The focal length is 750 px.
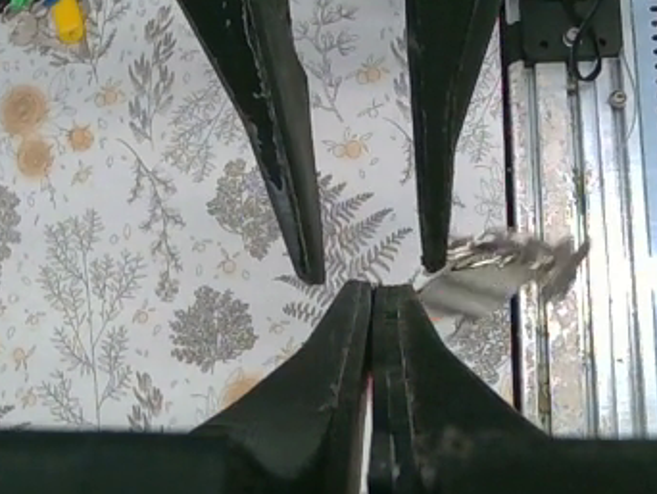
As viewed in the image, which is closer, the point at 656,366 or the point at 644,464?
the point at 644,464

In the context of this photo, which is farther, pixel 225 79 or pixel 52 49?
pixel 52 49

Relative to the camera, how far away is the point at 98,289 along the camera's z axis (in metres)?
0.560

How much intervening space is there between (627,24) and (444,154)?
43.4 centimetres

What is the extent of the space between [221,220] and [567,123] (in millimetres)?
257

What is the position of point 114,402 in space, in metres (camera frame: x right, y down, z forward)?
(-0.150, 0.109, 0.546)

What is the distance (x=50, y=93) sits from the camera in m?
0.589

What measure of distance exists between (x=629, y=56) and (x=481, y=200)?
5.88 inches

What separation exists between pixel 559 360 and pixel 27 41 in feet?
1.543

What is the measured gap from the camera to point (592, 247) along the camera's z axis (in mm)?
500

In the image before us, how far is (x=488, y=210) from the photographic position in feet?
1.693

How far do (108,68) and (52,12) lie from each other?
0.067m

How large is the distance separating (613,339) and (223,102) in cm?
32.6

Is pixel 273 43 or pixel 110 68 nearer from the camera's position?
pixel 273 43

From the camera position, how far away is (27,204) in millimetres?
579

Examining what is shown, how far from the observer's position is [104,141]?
1.886 feet

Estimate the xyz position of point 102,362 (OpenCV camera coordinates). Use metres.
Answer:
(-0.160, 0.082, 0.552)

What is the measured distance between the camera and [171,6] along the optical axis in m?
0.580

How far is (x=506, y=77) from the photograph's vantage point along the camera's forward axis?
531 millimetres

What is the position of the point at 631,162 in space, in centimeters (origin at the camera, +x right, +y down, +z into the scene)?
(21.0, -5.9, 50.1)

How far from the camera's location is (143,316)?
21.69 inches

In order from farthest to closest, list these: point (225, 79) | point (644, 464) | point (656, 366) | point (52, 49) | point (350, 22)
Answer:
point (52, 49)
point (350, 22)
point (656, 366)
point (225, 79)
point (644, 464)

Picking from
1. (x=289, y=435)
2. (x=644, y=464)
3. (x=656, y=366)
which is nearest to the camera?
(x=644, y=464)
